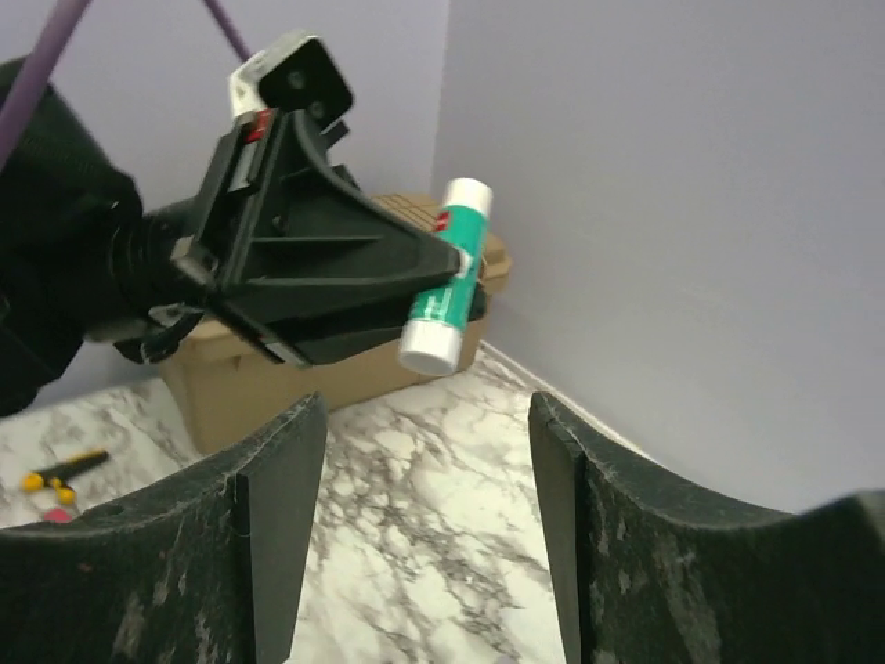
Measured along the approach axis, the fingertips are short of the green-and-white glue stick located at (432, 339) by 1.2 inches.
